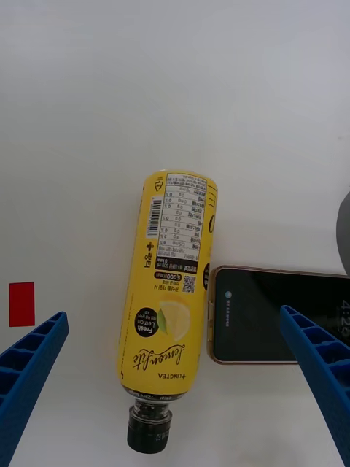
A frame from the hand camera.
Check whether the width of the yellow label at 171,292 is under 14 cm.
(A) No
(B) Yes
B
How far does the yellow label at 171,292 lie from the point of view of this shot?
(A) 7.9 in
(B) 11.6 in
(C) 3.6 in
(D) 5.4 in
A
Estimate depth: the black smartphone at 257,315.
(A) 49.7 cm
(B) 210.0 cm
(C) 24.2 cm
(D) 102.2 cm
C
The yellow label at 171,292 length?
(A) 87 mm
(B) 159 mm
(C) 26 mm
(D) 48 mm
B
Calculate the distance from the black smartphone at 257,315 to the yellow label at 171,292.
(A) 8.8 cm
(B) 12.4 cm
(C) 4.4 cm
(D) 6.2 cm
A
